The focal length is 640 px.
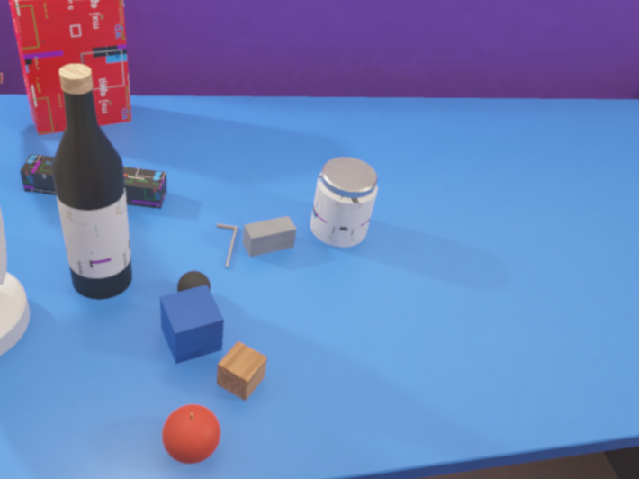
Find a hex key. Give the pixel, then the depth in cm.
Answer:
(231, 242), 92.2 cm

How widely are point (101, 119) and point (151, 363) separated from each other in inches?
19.87

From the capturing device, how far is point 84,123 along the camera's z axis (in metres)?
0.670

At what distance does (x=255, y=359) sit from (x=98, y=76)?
570 mm

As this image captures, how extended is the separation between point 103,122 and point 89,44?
0.469 feet

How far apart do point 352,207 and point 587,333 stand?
37.1 centimetres

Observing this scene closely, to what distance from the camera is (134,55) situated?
1.216 metres

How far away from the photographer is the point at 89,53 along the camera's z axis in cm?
100.0

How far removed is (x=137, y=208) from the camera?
955 millimetres

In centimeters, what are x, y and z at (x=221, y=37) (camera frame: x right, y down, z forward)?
(-18.6, -38.4, 122.9)

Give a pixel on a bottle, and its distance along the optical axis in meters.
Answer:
(91,194), 0.706 meters

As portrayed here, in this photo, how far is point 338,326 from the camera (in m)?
0.843

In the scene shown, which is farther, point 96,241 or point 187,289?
point 187,289

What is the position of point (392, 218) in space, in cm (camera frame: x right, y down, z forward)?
(11.6, -3.3, 102.1)

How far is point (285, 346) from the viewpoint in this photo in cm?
80.7

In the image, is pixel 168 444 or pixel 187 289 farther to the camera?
pixel 187 289

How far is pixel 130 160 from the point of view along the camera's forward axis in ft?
3.396

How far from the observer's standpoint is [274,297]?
0.864 m

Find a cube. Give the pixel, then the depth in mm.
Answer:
(241, 370), 722 mm

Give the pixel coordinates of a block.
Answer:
(269, 236)
